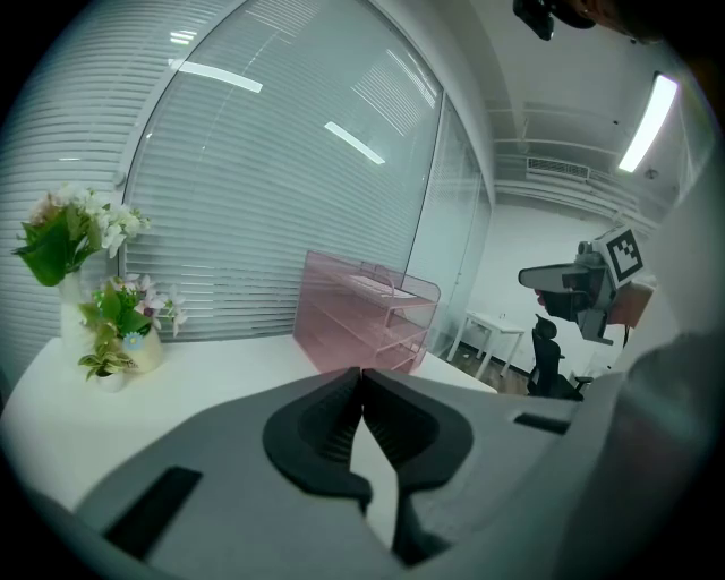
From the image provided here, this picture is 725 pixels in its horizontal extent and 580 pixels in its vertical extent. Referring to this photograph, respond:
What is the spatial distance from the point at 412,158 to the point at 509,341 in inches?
125.39

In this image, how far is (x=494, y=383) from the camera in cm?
185.2

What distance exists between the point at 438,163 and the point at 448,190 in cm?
23.5

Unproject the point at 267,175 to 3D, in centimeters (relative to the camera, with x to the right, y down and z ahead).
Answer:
(-25.1, -29.6, 36.6)

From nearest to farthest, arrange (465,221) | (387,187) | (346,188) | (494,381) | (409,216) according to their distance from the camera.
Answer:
(346,188)
(387,187)
(409,216)
(465,221)
(494,381)

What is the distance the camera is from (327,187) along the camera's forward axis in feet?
1.626

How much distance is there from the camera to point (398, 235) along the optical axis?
32.15 inches

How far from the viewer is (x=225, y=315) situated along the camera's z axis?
39.1 centimetres

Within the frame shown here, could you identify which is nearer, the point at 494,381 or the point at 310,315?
the point at 310,315

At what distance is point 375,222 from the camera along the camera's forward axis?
68.6 cm

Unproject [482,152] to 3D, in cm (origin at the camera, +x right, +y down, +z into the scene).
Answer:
(141.8, -162.3, 147.4)

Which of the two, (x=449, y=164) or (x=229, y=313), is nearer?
(x=229, y=313)

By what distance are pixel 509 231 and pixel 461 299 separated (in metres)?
1.677

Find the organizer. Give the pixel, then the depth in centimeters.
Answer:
(363,324), 32.3 centimeters

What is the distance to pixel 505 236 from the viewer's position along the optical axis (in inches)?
97.76

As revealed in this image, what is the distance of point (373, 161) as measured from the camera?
0.578 m

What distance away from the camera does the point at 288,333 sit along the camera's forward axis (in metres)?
0.545

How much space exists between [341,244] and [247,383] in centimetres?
50.2
